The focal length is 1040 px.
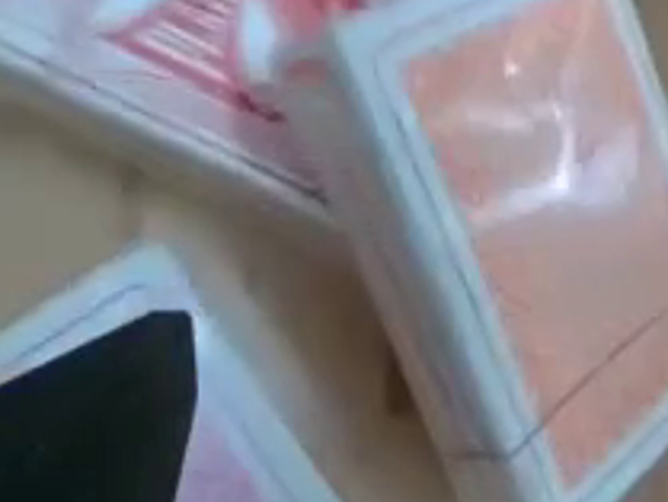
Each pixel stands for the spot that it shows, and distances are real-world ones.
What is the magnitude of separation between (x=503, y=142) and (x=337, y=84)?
0.094 feet

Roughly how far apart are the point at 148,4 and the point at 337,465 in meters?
0.083

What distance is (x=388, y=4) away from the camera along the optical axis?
158 millimetres

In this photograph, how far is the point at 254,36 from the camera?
172 millimetres

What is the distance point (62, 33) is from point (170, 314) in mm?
70

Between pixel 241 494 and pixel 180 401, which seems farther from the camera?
pixel 241 494

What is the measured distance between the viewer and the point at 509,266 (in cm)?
16.0

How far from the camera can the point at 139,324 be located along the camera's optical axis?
0.344 feet

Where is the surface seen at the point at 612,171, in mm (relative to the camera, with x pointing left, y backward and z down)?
(-47, -171, -13)

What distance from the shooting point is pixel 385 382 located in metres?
0.189

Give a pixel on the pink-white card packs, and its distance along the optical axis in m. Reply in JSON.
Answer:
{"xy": [532, 241], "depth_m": 0.163}

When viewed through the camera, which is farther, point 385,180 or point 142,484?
point 385,180

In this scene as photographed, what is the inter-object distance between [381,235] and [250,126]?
2.9 cm

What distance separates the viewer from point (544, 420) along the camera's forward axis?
0.163 metres

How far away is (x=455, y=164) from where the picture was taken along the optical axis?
0.523ft

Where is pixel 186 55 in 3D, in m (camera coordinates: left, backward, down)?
(0.023, -0.168, -0.031)

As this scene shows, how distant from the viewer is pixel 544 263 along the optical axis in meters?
0.164

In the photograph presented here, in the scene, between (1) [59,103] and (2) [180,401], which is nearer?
(2) [180,401]
